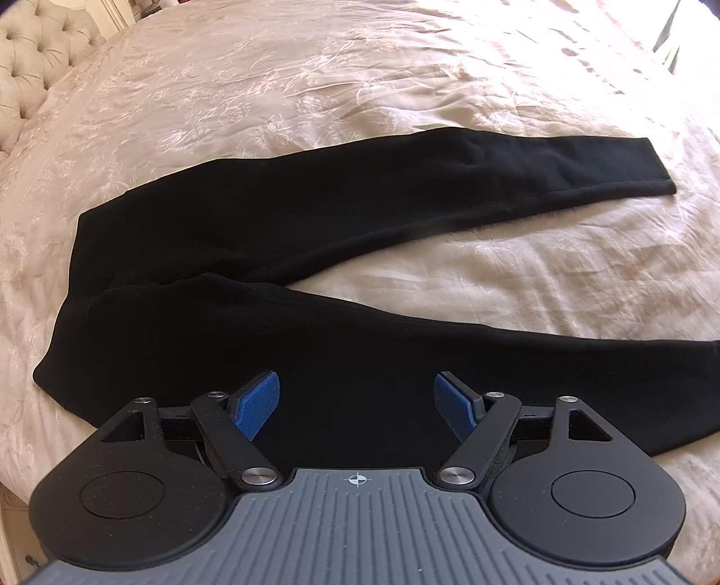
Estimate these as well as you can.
Query: Is the distance from the camera to the spot at (518, 346) smaller than the distance from the camera to the spot at (450, 229)?
Result: Yes
Query: depth of the spot at (143, 88)
A rough figure will do. Reply in plain English.
Result: Maybe 555 millimeters.
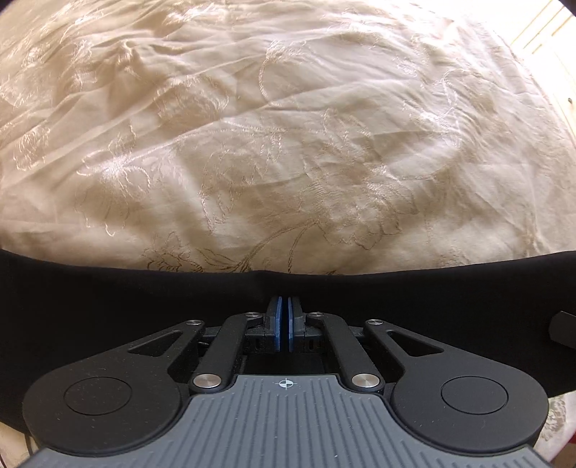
Query: Is the distance from the camera to the black pants at pixel (144, 324) smaller than the distance from the camera to the cream bedspread at pixel (288, 144)?
Result: Yes
Query: depth of the spot at (476, 361)
A rough figure will do. Reply in plain English.
Result: Maybe 58 millimeters.
